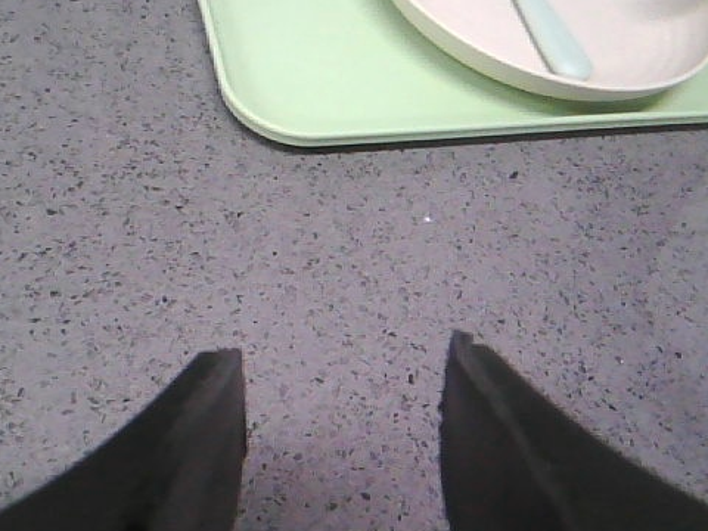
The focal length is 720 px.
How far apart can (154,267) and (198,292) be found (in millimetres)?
18

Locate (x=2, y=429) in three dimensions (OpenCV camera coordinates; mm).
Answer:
(-104, 48, 217)

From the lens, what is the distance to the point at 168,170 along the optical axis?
0.28 meters

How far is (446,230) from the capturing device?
298mm

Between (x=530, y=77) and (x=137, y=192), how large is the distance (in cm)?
17.9

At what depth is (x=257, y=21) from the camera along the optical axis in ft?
1.11

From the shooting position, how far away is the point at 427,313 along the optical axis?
0.900 ft

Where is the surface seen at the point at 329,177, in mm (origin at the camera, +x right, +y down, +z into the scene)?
(-10, -37, 299)

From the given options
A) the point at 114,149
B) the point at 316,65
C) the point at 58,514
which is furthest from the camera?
the point at 316,65

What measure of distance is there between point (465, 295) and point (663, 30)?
221mm

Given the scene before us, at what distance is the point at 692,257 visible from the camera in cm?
32.3

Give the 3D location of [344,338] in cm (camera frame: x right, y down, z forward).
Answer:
(-0.3, 2.6, 26.0)

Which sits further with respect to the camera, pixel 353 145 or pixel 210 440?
pixel 353 145

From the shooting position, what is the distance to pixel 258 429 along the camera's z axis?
0.771 feet

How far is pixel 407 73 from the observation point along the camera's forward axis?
342 millimetres

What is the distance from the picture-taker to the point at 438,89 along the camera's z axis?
1.119ft

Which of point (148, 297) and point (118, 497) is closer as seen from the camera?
point (118, 497)

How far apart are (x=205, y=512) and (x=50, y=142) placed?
8.65 inches

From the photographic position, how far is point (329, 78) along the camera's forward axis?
328 millimetres

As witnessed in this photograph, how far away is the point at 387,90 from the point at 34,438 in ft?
0.68

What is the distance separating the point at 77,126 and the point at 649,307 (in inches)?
9.53

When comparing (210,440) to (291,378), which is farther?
(291,378)

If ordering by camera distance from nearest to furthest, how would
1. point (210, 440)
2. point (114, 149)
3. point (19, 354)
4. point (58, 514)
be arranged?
point (58, 514)
point (210, 440)
point (19, 354)
point (114, 149)
